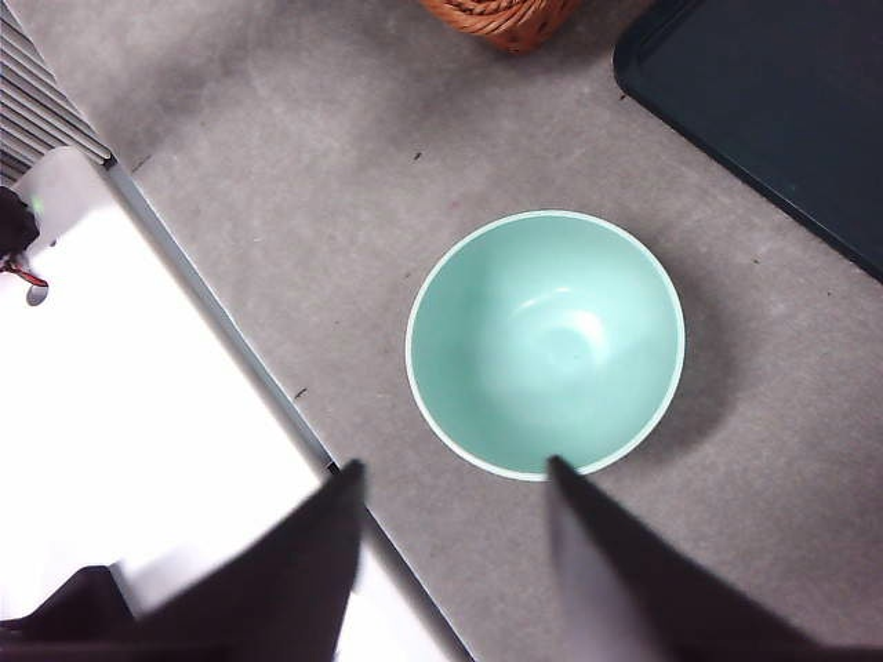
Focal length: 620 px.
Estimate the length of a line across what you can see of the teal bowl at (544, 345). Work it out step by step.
Real size ≈ 12.4 cm
Edges: (406, 345), (683, 345)
Size in the image = 683 - 406 = 277 px
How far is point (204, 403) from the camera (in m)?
0.371
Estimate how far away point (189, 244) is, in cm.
41.0
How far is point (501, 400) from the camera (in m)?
0.315
